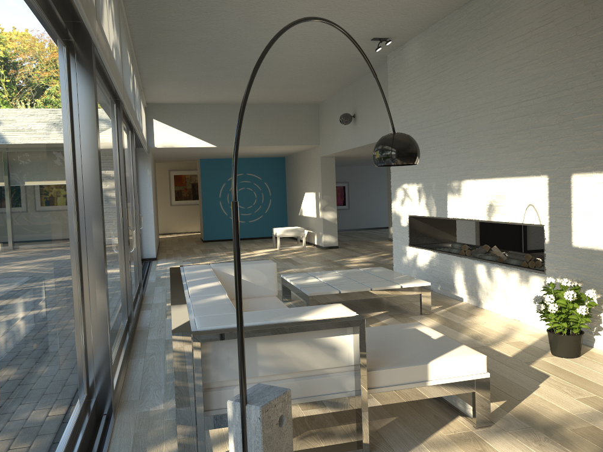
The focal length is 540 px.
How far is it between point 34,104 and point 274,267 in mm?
2611

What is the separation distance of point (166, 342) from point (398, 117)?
13.8ft

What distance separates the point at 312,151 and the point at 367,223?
16.8 ft

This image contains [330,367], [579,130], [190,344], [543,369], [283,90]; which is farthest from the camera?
[283,90]

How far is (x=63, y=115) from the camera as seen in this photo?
107 inches

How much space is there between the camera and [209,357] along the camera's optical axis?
2.37 m

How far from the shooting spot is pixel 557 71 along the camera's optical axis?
4145 millimetres

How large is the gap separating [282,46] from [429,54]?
181 centimetres

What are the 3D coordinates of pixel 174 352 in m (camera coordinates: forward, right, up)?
(2.33, -0.55, -0.55)

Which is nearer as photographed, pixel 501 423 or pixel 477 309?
pixel 501 423

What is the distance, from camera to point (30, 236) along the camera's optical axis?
1959 millimetres

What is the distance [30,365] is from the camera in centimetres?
188

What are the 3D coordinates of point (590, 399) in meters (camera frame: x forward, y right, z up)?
(3.02, 1.62, -0.98)

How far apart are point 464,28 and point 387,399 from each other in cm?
417

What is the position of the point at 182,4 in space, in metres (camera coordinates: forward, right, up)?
(5.06, -1.13, 2.10)

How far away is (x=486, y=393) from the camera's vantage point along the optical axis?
2716 mm

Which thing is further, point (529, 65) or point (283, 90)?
point (283, 90)

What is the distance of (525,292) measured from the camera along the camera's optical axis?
4.68 m

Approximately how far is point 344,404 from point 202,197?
39.2 feet

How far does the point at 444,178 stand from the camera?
5.93 metres

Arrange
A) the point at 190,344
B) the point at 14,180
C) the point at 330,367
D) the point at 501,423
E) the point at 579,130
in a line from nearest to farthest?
1. the point at 14,180
2. the point at 190,344
3. the point at 330,367
4. the point at 501,423
5. the point at 579,130

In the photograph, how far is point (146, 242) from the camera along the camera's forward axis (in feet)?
34.3
